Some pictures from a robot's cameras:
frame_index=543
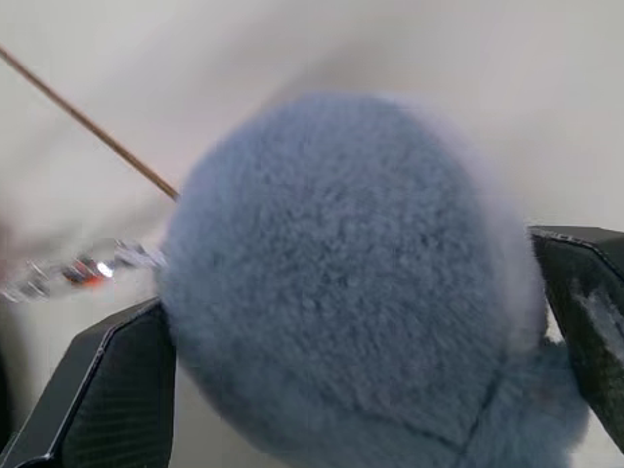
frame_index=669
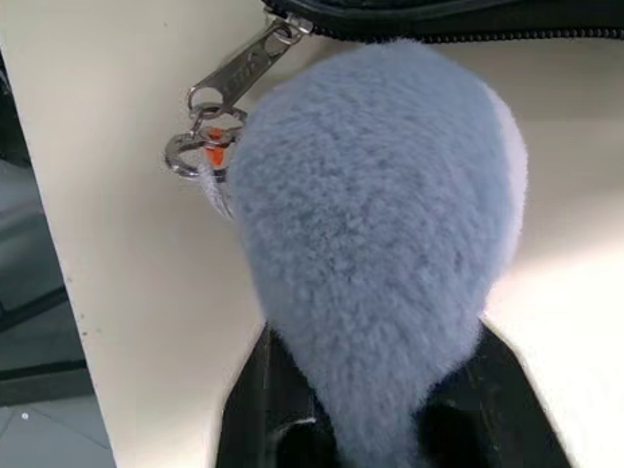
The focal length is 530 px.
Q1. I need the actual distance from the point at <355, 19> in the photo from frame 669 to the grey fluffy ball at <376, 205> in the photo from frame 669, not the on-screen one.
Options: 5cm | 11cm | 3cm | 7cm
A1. 7cm

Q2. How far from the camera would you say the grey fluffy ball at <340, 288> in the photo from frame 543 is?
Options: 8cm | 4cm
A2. 8cm

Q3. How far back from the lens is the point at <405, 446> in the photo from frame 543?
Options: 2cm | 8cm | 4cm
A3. 8cm

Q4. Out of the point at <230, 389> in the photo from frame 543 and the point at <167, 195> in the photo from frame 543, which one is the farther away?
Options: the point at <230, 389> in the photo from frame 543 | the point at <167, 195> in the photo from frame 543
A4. the point at <167, 195> in the photo from frame 543

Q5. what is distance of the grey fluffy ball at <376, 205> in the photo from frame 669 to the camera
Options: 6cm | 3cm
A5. 6cm

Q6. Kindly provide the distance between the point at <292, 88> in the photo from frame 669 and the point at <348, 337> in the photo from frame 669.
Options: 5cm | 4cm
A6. 4cm

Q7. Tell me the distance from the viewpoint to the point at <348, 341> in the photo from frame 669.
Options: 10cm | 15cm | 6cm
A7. 6cm

